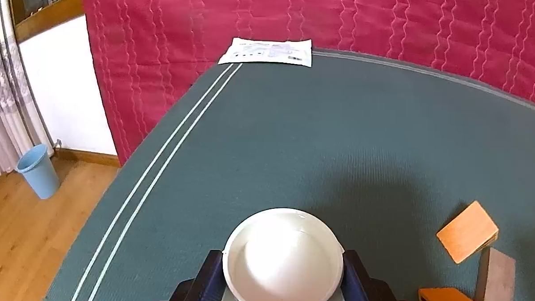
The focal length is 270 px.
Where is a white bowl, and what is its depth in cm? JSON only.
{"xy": [282, 258], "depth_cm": 11.2}
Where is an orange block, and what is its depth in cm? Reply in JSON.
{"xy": [469, 232], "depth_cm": 16.4}
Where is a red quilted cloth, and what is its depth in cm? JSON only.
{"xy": [467, 1], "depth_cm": 35.8}
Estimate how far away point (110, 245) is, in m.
0.17
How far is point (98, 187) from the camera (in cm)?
120.7
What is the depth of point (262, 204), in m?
0.20
